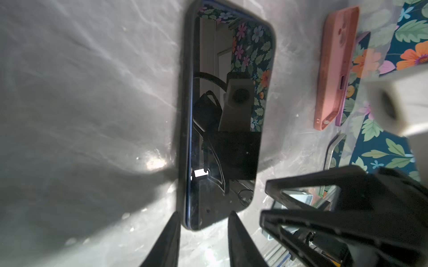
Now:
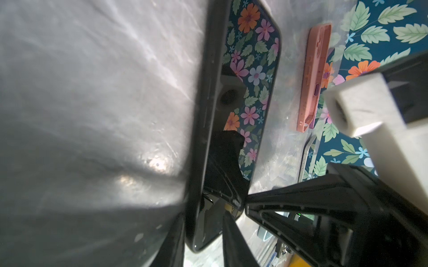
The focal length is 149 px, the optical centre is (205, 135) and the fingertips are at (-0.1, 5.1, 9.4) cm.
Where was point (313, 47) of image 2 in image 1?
[330, 36]
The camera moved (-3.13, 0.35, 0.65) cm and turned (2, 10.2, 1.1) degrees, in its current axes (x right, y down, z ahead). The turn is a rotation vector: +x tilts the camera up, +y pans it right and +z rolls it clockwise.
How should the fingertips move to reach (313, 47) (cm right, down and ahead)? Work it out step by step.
Match in image 1: (330, 36)
Lens distortion: small
Without the rotation = (330, 36) rotated by (-2, -10.2, -1.1) degrees = (287, 52)
Disparity in x = 287 - 313 = -26 px
Pixels from centre = 287 - 205 = 82 px
Depth = (focal length · move right - pixels from centre · move ahead) / disparity = (149 · (-3.13) - 82 · 0.65) / (-26) = (-466.37 - 53.3) / (-26) = -519.67 / (-26) = 20.0 cm
Right of the camera ≈ 14.5 cm
Down from the camera ≈ -11.0 cm
From the fingertips = (right, down, depth) - fingertips = (14.5, -11.0, 20.0) - (-0.1, 5.1, 9.4) = (14.6, -16.1, 10.6) cm
Between the fingers? no
